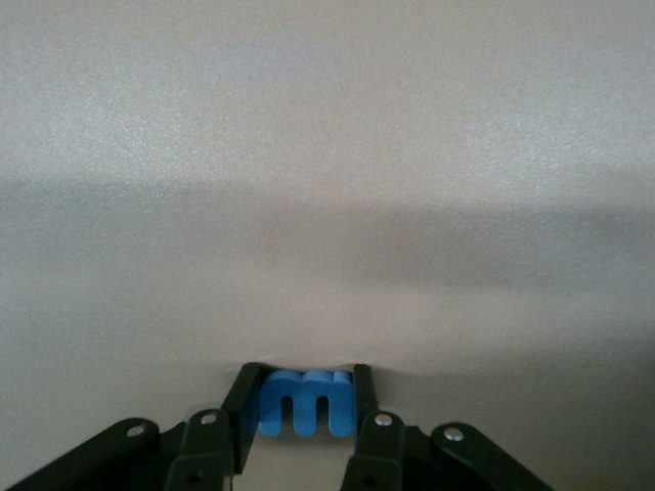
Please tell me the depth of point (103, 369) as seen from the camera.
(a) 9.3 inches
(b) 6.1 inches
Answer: b
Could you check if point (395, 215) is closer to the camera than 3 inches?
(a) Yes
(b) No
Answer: b
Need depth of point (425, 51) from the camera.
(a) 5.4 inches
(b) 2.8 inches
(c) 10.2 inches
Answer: a
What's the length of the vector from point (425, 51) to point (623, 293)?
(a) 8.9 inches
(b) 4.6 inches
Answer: b
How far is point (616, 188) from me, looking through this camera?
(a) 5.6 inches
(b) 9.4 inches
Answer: a
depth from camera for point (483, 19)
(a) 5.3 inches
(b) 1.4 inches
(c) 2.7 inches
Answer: a
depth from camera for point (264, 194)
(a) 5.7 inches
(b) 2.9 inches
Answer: a
